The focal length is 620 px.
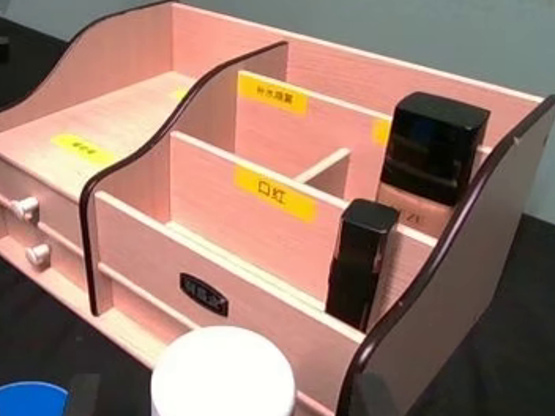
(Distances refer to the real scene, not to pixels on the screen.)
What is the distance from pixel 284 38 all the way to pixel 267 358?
29.7 centimetres

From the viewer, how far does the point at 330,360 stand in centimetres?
25.3

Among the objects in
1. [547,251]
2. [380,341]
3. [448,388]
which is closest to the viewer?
[380,341]

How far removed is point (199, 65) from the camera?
465 millimetres

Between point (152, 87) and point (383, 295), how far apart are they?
252mm

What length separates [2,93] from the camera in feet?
2.058

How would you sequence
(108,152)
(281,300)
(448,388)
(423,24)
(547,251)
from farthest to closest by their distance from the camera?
(423,24) > (547,251) > (108,152) > (448,388) > (281,300)

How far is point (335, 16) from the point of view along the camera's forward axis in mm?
540

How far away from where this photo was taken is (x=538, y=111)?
0.314m

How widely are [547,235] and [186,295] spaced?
0.964 feet

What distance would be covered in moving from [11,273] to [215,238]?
0.144 metres

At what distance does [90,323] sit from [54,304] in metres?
0.030

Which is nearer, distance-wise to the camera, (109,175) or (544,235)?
(109,175)

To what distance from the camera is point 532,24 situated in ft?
1.484

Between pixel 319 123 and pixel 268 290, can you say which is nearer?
pixel 268 290

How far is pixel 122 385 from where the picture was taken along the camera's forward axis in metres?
0.323

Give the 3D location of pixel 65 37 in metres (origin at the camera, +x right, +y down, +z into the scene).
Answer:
(-0.279, -0.226, 0.787)

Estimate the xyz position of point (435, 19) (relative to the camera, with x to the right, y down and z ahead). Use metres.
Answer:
(0.120, -0.145, 0.491)

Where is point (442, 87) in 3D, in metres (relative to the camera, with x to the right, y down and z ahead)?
(0.091, -0.067, 0.359)

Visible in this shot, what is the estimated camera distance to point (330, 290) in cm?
27.2

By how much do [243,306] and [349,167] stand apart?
4.68 inches

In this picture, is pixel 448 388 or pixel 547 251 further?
pixel 547 251

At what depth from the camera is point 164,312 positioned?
0.321 m
